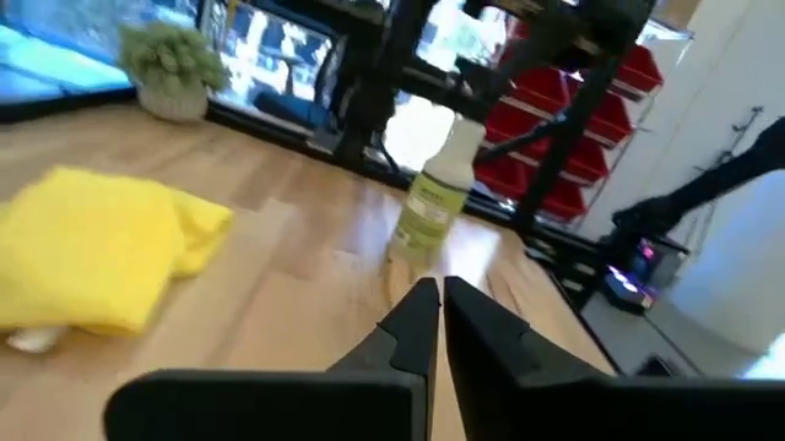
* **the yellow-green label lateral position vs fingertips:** Right 3.4 centimeters
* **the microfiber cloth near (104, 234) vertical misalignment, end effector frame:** Down 4.5 centimeters
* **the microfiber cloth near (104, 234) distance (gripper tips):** 27.2 centimeters
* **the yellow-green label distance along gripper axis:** 35.7 centimeters
